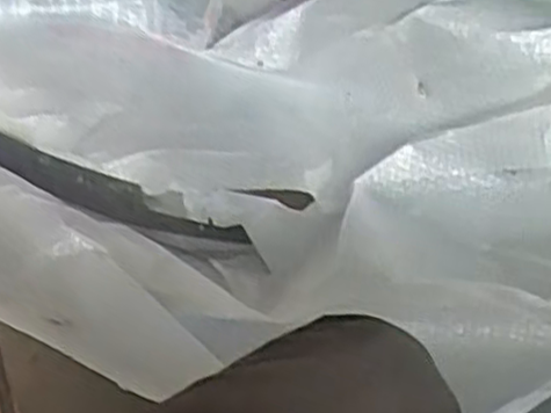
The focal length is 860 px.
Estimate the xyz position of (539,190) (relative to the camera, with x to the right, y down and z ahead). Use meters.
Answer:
(0.322, -0.019, 1.071)

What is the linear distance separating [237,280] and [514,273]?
1.073 ft

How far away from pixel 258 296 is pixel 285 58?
15.03 inches

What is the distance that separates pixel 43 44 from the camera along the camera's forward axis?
1.232 metres

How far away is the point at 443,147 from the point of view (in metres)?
1.102

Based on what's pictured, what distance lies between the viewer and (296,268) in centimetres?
98.8

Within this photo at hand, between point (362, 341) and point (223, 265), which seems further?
point (223, 265)

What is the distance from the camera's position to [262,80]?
1.228 metres

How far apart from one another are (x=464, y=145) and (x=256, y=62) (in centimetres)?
32.4

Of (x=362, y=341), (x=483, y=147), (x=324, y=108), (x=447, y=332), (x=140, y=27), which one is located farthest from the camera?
(x=140, y=27)

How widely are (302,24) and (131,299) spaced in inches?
18.12

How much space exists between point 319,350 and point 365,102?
28.40 inches

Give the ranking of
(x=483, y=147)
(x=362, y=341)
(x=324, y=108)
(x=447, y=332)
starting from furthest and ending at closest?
(x=324, y=108)
(x=483, y=147)
(x=447, y=332)
(x=362, y=341)

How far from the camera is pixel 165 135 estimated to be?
1.124 m

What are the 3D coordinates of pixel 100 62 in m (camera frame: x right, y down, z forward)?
(-0.263, -0.218, 1.278)

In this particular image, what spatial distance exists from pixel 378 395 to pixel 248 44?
81.3 cm

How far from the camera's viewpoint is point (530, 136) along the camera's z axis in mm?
1058

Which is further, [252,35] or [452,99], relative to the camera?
[252,35]

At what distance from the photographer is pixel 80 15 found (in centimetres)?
131.0

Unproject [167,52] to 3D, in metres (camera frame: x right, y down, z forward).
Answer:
(-0.166, -0.237, 1.317)

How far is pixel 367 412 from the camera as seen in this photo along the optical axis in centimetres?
49.1

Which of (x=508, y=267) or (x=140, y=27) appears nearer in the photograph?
(x=508, y=267)

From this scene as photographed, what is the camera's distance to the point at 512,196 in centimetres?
107.9
